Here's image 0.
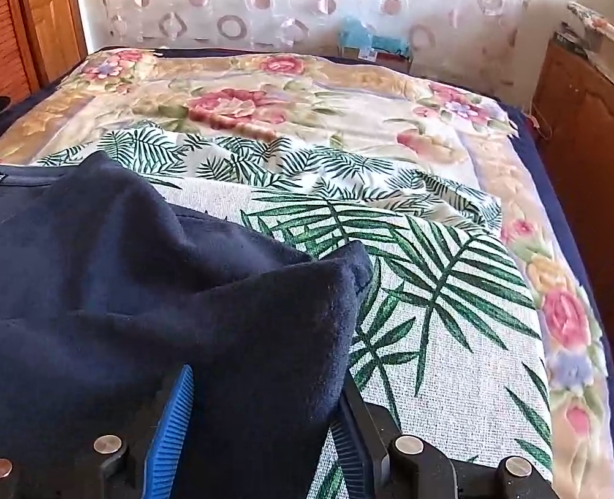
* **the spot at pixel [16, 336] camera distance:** 10.7 cm
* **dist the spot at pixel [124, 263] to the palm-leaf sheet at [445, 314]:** 13.0 cm
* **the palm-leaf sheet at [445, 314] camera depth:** 14.6 cm
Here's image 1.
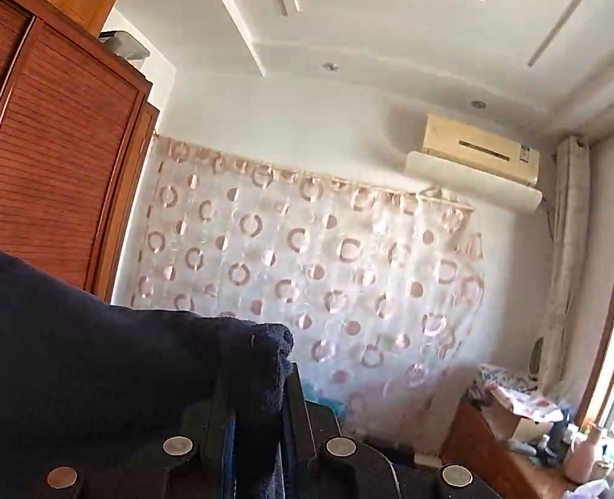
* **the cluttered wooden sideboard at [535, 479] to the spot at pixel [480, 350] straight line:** 104.7 cm
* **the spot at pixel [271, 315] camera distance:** 223.5 cm
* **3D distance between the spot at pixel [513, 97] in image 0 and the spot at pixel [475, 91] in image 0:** 20.1 cm
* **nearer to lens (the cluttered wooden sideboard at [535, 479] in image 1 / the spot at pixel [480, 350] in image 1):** the cluttered wooden sideboard at [535, 479] in image 1
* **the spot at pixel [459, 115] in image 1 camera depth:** 223.7 cm
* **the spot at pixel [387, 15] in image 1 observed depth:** 154.8 cm
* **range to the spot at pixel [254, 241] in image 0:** 14.9 cm
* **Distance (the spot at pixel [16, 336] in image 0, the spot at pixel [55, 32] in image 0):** 210.1 cm
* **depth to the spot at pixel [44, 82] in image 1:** 89.3 cm
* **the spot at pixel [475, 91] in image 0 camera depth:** 156.3 cm
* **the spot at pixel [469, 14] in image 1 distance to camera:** 134.9 cm
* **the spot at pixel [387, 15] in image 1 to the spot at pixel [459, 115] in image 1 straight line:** 94.0 cm
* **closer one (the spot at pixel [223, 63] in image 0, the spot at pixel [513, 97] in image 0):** the spot at pixel [223, 63] in image 0
